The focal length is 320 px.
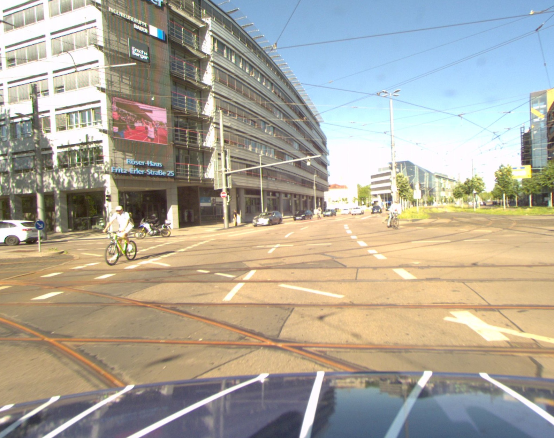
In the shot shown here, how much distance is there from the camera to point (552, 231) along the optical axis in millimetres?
13913

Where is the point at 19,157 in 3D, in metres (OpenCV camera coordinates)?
(-23.26, -5.71, 32.84)

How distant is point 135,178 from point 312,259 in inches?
920

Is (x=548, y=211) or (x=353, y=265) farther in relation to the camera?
(x=548, y=211)

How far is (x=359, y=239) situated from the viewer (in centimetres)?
1441

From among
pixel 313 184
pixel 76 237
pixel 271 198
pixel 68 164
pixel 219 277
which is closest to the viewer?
pixel 219 277

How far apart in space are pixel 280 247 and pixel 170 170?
19571 mm

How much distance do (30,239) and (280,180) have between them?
106 feet

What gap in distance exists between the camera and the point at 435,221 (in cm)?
2435

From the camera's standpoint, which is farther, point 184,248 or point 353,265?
point 184,248

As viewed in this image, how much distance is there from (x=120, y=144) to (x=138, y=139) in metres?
1.58

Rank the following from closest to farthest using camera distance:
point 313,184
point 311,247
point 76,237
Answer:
point 311,247, point 76,237, point 313,184

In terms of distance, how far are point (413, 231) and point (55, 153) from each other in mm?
30380

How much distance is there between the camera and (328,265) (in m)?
8.79

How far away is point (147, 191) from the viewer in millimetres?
35885

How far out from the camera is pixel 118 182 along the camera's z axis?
28268mm

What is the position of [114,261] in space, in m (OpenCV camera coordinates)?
(-5.02, 1.32, 10.97)

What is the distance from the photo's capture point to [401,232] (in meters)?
17.2

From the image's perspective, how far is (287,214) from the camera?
52439 mm

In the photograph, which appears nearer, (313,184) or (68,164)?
(68,164)

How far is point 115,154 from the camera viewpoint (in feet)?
90.7

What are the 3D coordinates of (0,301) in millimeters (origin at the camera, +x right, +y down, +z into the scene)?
(-5487, 1667, 7347)

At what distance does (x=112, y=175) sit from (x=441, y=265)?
26929mm
